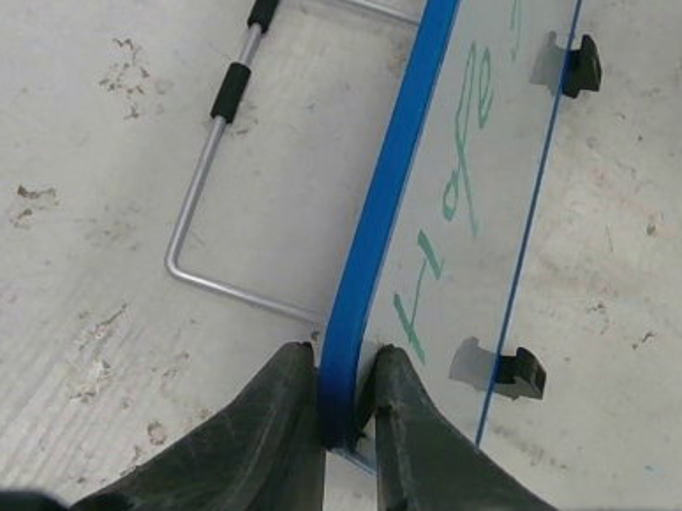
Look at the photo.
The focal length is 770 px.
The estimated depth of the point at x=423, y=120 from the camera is 13.7 centimeters.
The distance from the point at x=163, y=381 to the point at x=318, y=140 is 12.7 centimeters.
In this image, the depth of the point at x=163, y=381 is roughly 30.7 centimeters.
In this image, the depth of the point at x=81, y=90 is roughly 32.9 centimeters.
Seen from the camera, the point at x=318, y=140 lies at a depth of 35.0 centimeters.
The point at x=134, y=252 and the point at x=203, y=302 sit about 3.4 centimeters from each other.
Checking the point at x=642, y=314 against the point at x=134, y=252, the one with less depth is the point at x=134, y=252.
